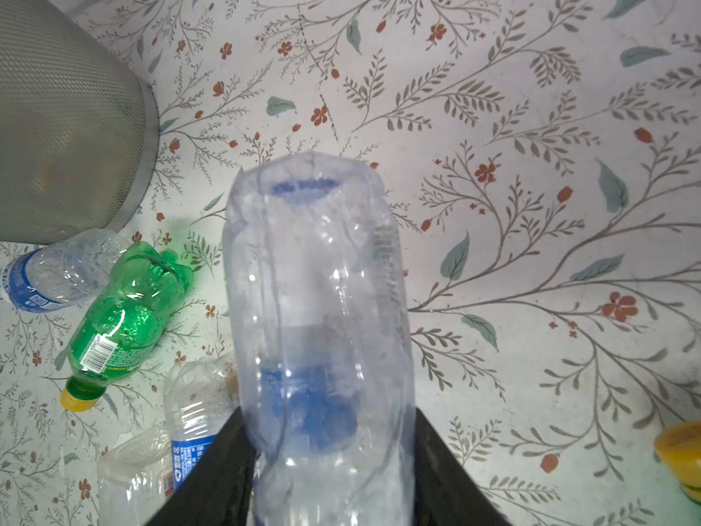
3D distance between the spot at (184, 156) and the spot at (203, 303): 15.1 cm.
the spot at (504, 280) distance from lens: 20.4 cm.
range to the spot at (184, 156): 30.2 cm.
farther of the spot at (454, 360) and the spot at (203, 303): The spot at (203, 303).
